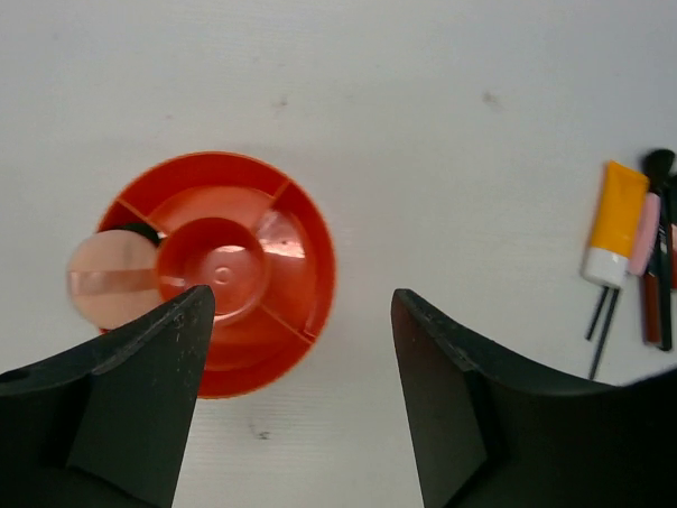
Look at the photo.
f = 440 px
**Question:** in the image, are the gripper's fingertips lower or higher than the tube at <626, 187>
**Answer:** lower

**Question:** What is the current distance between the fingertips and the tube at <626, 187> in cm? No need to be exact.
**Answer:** 39

